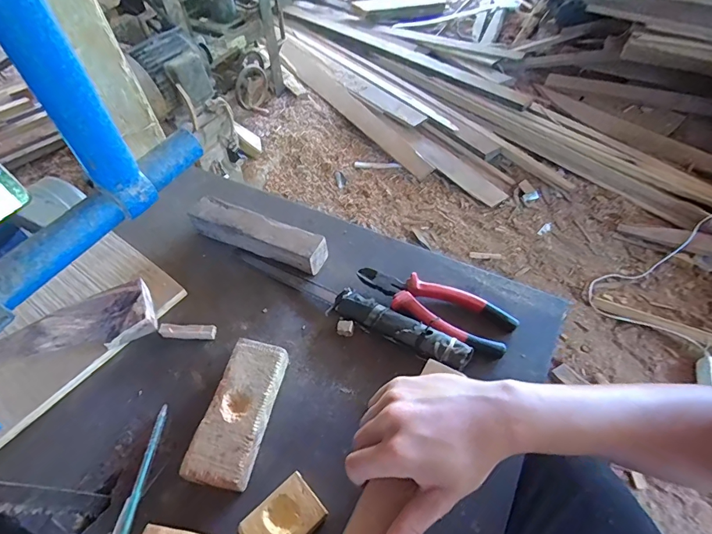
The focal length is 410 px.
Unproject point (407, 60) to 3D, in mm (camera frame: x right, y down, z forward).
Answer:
(275, -1117, 2226)

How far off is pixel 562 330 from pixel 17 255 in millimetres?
1364

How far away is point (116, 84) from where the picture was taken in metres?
0.99

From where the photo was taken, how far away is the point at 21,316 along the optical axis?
1.553 feet

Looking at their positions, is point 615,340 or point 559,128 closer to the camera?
point 615,340

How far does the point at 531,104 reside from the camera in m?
1.96

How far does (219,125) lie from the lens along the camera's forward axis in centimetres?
140.4

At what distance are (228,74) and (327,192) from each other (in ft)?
2.48

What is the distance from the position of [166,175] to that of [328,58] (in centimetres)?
219.9

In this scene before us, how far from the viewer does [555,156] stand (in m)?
1.76

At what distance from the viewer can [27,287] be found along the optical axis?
0.777 ft

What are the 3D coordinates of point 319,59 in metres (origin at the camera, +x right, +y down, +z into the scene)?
(-0.202, -1.137, 2.230)

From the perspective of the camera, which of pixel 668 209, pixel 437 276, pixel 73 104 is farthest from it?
pixel 668 209

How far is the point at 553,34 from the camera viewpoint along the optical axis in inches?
86.58

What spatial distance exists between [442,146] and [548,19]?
95.1 centimetres

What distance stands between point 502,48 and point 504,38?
266 millimetres

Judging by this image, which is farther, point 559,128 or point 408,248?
point 559,128

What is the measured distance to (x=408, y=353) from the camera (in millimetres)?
451

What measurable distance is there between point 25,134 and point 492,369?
2.30m

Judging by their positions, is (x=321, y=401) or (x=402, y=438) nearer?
(x=402, y=438)

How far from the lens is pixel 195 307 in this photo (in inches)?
19.35

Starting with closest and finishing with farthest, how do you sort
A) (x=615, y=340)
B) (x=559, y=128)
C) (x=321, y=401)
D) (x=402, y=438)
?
(x=402, y=438) → (x=321, y=401) → (x=615, y=340) → (x=559, y=128)

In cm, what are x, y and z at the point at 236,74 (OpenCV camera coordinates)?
(-56.5, -90.7, 190.2)
